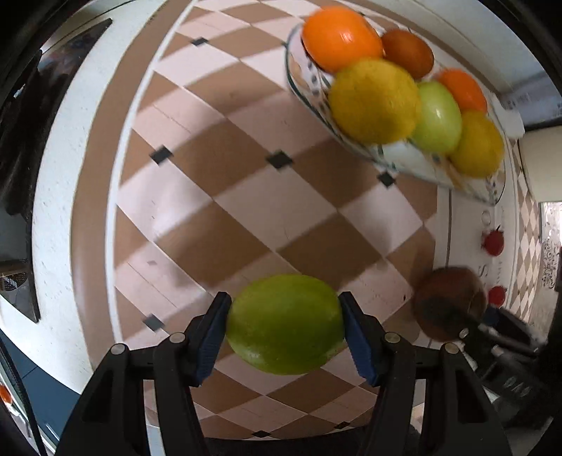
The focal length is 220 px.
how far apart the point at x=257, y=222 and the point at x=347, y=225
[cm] about 6.1 centimetres
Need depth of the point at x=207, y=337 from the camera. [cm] about 7.7 centimetres
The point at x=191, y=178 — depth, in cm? about 13.0 centimetres
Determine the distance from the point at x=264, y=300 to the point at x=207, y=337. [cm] about 3.0 centimetres
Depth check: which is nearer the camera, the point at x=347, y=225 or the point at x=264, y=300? the point at x=264, y=300
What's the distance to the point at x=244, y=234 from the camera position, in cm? about 13.7 centimetres
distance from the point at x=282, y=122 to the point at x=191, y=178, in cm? about 7.4 centimetres
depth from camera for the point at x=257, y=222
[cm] about 13.8 centimetres
